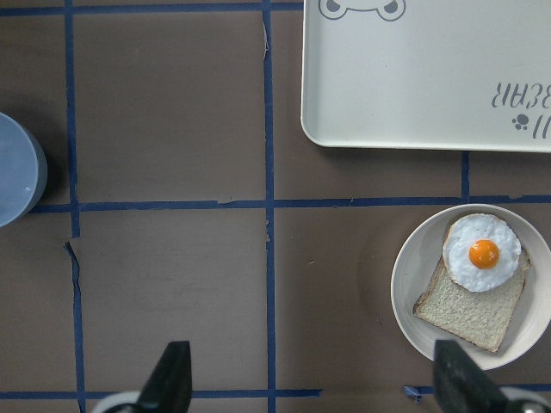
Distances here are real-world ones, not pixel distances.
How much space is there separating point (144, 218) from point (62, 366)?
0.710 feet

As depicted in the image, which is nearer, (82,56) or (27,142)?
(27,142)

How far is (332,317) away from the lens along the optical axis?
0.497m

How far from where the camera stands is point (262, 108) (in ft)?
1.595

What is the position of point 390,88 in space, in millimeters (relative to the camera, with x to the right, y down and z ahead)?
(135, -143, 484)

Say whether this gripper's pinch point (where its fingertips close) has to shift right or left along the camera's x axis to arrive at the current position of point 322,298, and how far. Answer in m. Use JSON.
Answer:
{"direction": "right", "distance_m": 0.042}

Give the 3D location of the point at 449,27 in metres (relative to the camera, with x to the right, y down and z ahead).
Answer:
(0.206, -0.215, 0.481)

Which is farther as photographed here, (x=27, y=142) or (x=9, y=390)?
(x=9, y=390)

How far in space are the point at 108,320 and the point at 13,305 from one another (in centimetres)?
12.2

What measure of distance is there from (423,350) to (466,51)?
1.197 ft

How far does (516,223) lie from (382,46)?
265 mm

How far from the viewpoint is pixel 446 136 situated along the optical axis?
486mm

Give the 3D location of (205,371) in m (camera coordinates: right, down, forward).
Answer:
(-0.093, 0.209, 0.501)

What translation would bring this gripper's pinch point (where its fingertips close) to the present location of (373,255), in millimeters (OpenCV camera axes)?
(104, 4, 333)

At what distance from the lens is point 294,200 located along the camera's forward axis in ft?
1.612

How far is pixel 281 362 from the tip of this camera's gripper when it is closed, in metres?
0.368

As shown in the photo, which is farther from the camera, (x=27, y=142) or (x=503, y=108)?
(x=503, y=108)

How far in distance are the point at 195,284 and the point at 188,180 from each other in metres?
0.130

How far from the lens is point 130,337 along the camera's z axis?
50.0cm

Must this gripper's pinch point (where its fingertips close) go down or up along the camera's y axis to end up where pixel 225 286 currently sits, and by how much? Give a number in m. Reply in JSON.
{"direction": "down", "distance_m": 0.042}

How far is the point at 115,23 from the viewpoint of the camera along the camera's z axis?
482mm

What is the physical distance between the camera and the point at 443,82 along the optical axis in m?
0.484

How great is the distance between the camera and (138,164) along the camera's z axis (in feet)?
1.606

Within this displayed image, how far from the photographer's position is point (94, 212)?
49.2cm

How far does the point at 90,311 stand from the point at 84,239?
0.300ft
